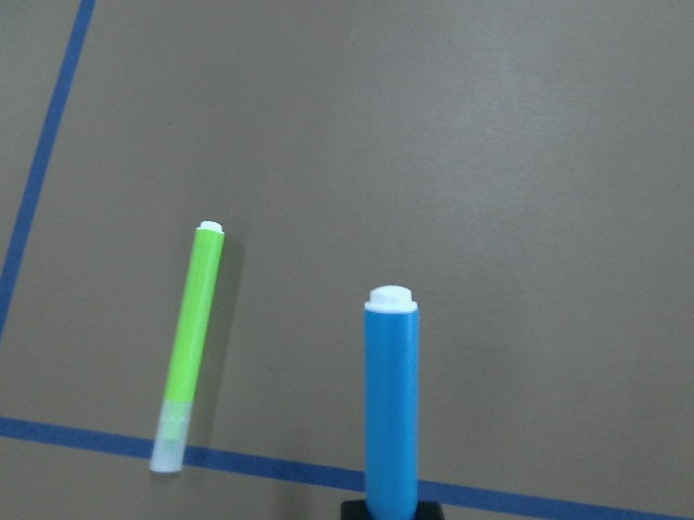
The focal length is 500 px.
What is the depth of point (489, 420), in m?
0.262
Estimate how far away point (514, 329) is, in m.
0.271
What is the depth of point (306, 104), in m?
0.304
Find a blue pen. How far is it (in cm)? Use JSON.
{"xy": [392, 314], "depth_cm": 14.2}
